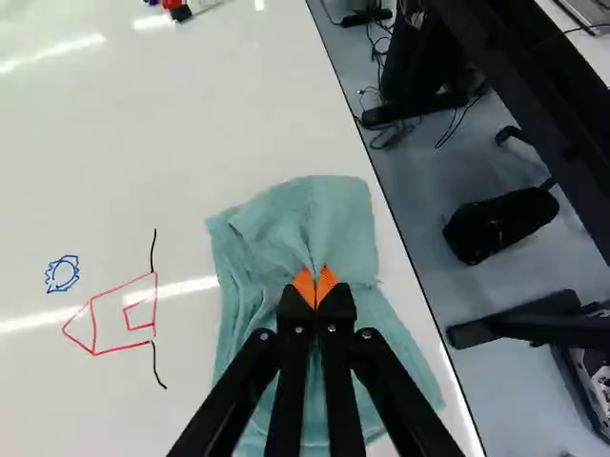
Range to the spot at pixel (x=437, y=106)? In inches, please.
47.7 in
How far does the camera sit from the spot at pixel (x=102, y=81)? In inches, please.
12.2 in
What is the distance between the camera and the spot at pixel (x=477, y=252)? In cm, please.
90.7 cm
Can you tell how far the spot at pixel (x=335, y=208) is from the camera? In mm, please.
218 mm
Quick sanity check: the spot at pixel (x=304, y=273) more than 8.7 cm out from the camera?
yes
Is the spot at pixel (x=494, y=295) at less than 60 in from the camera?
yes
